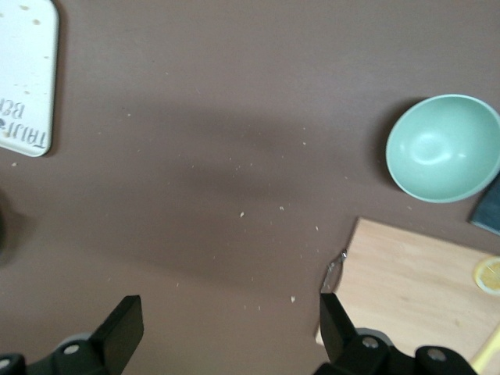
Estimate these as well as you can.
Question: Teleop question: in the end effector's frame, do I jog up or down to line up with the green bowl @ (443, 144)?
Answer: up

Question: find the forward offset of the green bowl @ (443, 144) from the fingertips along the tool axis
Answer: 24.9 centimetres

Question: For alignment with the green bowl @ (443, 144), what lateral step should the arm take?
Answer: right by 27.1 centimetres

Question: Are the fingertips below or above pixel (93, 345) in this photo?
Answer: above

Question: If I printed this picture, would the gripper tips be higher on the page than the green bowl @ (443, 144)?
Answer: no

